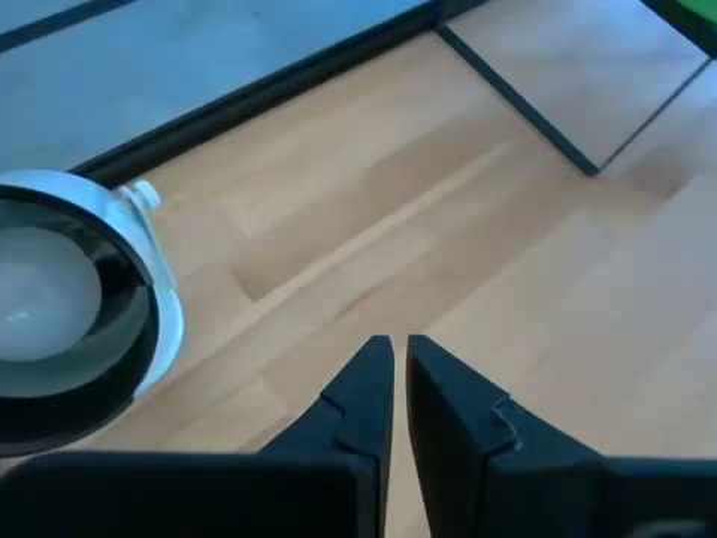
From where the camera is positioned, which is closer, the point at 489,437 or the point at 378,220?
the point at 489,437

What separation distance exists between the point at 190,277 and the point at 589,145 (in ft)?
1.296

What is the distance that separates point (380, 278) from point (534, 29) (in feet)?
1.185

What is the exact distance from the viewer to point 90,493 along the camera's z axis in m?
0.035

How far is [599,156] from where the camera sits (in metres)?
0.476

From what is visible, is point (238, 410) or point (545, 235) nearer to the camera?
point (238, 410)

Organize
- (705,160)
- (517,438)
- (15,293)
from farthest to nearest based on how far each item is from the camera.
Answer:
(705,160) > (15,293) > (517,438)

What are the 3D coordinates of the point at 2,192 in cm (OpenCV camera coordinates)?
(-13.4, -2.9, 17.8)

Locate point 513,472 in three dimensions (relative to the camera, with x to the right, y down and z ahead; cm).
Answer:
(1.6, 2.1, 5.0)

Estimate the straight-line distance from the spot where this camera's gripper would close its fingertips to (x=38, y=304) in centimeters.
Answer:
17.4

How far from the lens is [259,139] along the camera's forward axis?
42.4 centimetres

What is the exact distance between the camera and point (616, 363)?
1.269ft

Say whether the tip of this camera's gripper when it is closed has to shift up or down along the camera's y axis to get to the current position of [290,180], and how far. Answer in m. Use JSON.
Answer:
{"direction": "up", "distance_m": 0.096}

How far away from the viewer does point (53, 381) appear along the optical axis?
0.219 m

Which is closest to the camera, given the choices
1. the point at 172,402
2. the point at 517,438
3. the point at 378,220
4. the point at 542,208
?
the point at 517,438

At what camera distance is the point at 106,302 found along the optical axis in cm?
23.7

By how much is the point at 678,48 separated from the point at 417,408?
66.1 cm

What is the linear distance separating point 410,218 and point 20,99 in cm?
147.7

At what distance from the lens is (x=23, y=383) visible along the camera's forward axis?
216 mm

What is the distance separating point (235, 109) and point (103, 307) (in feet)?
0.786

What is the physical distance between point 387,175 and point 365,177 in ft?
0.067

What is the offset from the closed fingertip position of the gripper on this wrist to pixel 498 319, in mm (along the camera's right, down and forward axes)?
(103, 20, 278)

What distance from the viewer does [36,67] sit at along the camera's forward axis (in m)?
1.426

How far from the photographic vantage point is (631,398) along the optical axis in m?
0.377

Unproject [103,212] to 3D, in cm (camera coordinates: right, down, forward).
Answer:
(-10.4, -2.3, 19.5)

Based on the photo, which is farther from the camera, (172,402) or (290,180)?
(290,180)

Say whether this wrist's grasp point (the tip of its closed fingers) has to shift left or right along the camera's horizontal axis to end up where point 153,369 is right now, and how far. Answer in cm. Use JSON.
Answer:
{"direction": "left", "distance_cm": 9.7}
